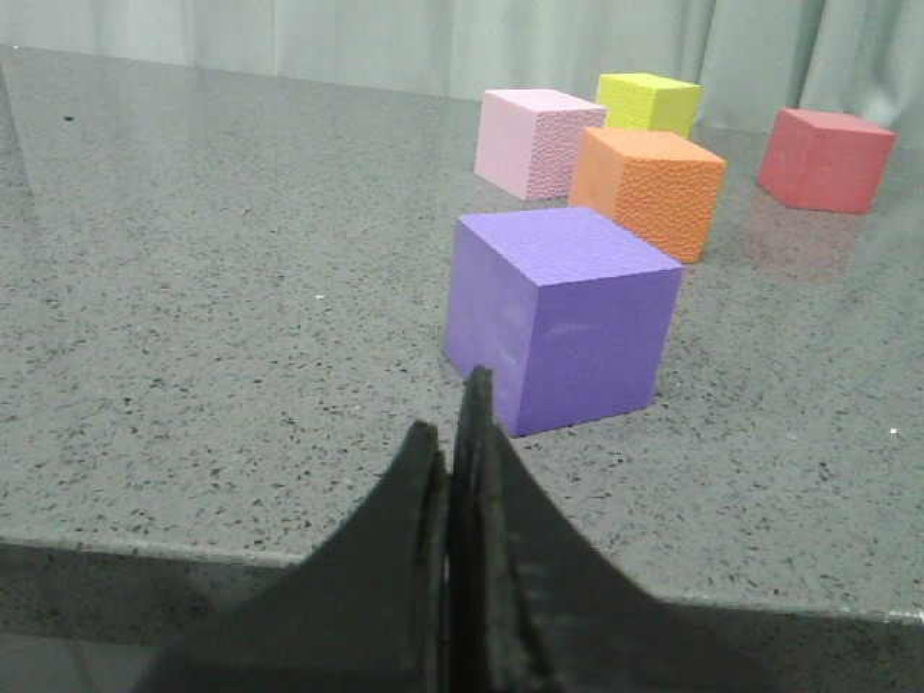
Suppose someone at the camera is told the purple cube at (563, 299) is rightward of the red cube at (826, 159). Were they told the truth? no
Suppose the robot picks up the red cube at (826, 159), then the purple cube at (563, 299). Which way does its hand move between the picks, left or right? left
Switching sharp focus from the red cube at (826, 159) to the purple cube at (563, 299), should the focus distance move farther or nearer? nearer
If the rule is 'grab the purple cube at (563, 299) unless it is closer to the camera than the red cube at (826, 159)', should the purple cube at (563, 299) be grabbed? no
